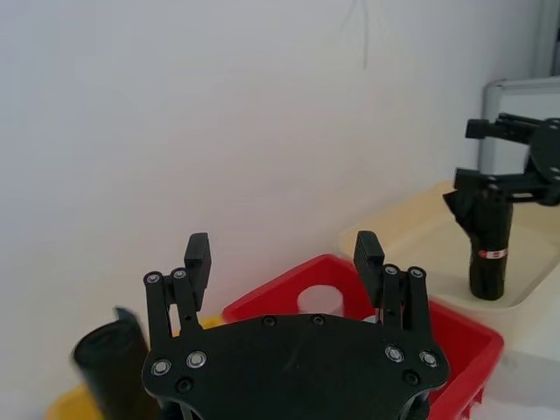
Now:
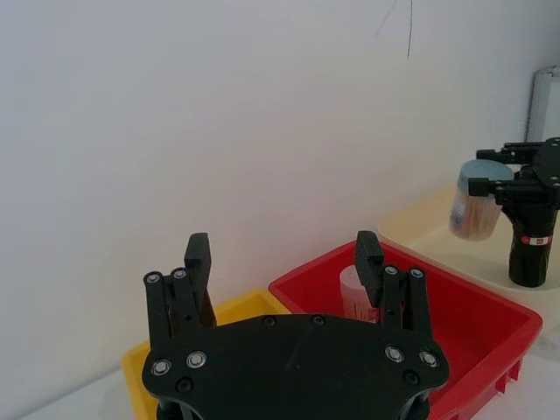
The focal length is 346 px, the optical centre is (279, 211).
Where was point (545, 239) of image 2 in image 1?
[501, 252]
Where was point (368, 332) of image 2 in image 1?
on the gripper
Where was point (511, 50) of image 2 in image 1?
[462, 63]
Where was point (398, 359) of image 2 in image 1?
on the gripper
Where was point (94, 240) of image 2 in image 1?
out of view
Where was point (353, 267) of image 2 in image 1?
[309, 289]
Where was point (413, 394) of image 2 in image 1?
on the gripper
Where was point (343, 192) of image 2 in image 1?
[299, 207]
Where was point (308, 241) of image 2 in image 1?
[263, 261]
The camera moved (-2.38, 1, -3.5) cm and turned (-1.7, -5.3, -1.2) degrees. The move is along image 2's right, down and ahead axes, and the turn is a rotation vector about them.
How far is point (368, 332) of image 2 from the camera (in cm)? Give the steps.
Match in image 1: it moves with the camera, so can't triangulate
Depth ~ 11.0 cm
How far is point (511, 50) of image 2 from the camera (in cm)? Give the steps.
Match in image 1: (462, 63)
Lens distortion: small
With the camera's turn undone = (462, 63) rotated by (1.7, 5.3, 1.2) degrees = (512, 46)
Shift in y = 46 - 50 = -4 px, too small to triangulate
Depth ~ 66.5 cm
